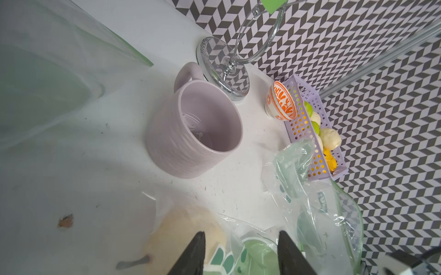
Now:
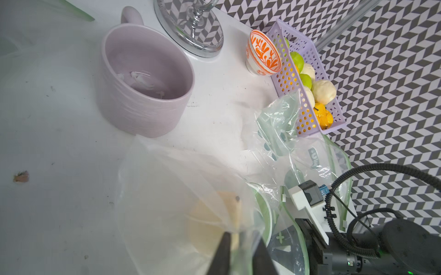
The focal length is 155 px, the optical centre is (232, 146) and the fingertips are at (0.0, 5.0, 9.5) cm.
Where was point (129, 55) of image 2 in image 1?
[187, 102]
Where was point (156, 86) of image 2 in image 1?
[196, 128]
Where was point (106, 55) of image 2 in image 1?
[181, 107]
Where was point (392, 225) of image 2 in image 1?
out of view
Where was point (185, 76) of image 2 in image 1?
[232, 126]
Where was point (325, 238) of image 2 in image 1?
out of view
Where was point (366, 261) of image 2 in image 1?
out of view
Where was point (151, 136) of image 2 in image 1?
[190, 177]
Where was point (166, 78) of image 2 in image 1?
[209, 123]
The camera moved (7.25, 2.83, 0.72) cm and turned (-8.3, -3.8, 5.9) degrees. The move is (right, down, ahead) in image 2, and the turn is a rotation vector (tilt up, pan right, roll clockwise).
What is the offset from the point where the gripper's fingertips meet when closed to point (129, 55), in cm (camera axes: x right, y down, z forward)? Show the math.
Same point in image 1: (187, 102)
Lens distortion: small
Corrected for the turn = (187, 102) rotated by (8.3, 3.8, -5.9) degrees = (190, 82)
Shift in x = 190 - 129 = 61 px
Pixels from centre = 190 - 232 = -42 px
Depth = (focal length · move right - pixels from centre · move ahead) / shift = (155 · 7.25 - (-42) · 0.72) / 61 = (1123.75 - (-30.24)) / 61 = 1153.99 / 61 = 18.9 cm
Right of the camera ≈ -12.7 cm
Down from the camera ≈ -10.5 cm
From the fingertips = (right, down, depth) - fingertips = (-12.7, -10.5, 18.9) - (0.0, 5.0, 9.5) = (-12.7, -15.5, 9.4) cm
If I closed now, would that point be between the fingertips? no
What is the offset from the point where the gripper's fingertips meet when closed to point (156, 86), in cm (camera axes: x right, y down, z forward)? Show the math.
Same point in image 1: (196, 128)
Lens distortion: small
Corrected for the turn = (196, 128) rotated by (8.3, 3.8, -5.9) degrees = (203, 109)
Shift in x = 203 - 156 = 47 px
Pixels from centre = 203 - 232 = -29 px
Depth = (focal length · move right - pixels from centre · move ahead) / shift = (155 · 7.25 - (-29) · 0.72) / 47 = (1123.75 - (-20.88)) / 47 = 1144.63 / 47 = 24.4 cm
Right of the camera ≈ -12.1 cm
Down from the camera ≈ -8.9 cm
From the fingertips = (right, down, depth) - fingertips = (-12.1, -8.9, 24.4) - (0.0, 5.0, 9.5) = (-12.1, -13.9, 14.9) cm
If I closed now, would that point be between the fingertips? no
